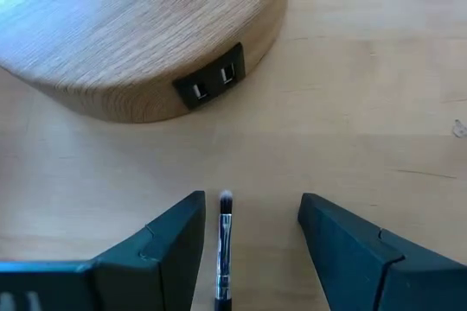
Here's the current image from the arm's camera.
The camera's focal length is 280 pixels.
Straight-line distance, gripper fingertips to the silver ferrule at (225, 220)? 14 mm
